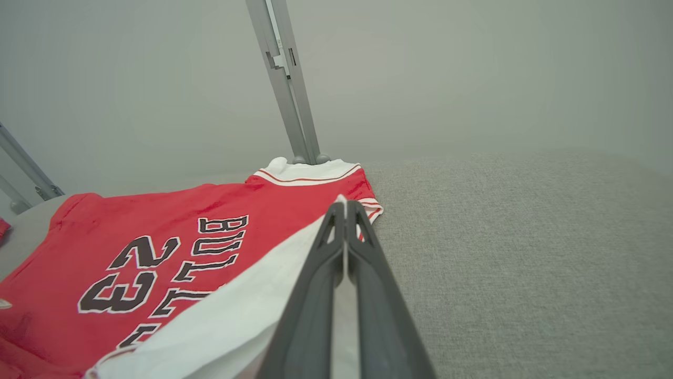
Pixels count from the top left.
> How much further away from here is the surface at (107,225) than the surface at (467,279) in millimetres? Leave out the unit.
142
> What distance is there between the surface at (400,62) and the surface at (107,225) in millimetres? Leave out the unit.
579
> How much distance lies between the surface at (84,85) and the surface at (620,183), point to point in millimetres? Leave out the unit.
1100
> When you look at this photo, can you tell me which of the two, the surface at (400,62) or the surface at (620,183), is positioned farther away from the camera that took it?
surface at (400,62)
